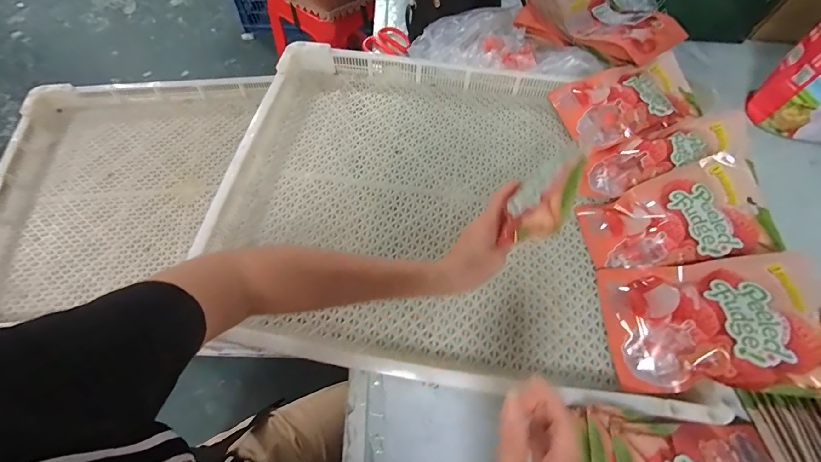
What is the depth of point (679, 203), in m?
0.455
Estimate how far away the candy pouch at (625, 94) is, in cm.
58.6
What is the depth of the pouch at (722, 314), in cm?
40.7
